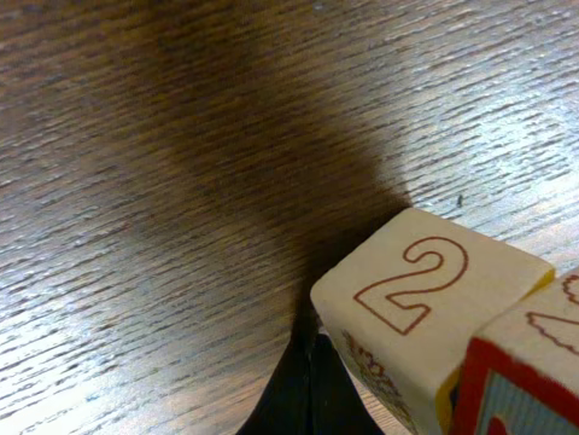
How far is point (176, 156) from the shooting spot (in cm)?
6.7

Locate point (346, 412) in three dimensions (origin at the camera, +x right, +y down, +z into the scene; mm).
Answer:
(9, 31, 62)

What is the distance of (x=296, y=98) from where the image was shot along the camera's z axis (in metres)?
0.066

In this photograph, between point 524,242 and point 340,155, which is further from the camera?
point 524,242

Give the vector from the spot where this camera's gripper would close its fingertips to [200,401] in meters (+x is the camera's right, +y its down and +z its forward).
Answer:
(-0.027, 0.012, 0.003)

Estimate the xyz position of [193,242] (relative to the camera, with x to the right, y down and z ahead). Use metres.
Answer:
(-0.018, 0.005, 0.075)

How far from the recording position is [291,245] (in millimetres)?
81

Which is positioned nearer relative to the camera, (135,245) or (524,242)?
(135,245)

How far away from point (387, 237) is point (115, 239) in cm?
5.2

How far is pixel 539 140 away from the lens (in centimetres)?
8.2

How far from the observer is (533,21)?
6.8cm

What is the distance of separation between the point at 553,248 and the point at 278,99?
0.085 meters

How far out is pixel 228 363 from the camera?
94 mm

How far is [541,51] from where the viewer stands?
0.072 metres

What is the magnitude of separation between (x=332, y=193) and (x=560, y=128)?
5.3 cm

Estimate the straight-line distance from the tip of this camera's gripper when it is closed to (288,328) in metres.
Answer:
0.010

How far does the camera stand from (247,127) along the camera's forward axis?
67mm

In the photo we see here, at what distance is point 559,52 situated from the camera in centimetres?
7.2

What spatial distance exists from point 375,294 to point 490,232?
0.042 meters

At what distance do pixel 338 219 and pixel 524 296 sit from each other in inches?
1.43

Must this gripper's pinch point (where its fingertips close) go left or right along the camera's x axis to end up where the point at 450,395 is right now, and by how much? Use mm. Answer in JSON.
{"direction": "right", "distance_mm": 19}

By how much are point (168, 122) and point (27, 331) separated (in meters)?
0.050

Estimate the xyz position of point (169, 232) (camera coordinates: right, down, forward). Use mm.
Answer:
(-22, 3, 73)
